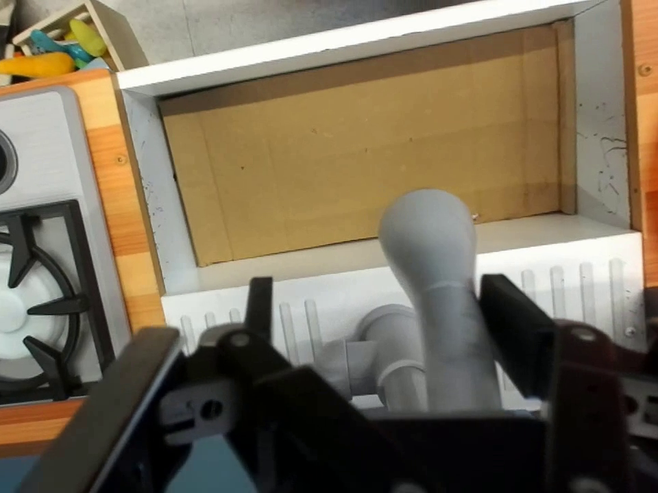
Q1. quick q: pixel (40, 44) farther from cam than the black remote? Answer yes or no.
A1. black remote not visible

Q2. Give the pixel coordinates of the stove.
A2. (4, 308)

